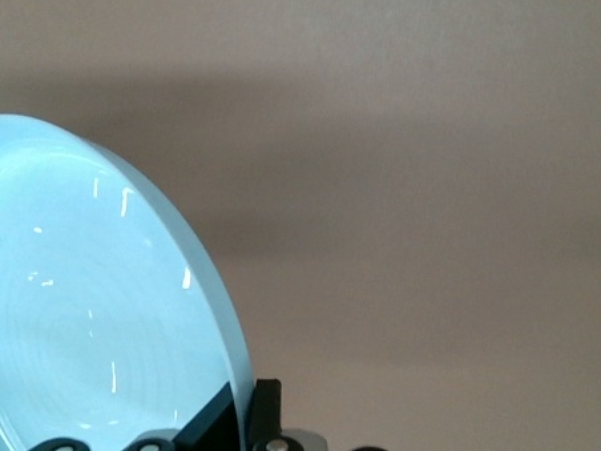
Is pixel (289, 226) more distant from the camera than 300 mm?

yes

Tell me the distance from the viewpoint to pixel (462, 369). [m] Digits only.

0.42

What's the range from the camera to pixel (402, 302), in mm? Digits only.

401

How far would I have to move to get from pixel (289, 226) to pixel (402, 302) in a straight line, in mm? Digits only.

107

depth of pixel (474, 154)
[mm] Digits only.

368

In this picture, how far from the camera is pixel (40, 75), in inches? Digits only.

13

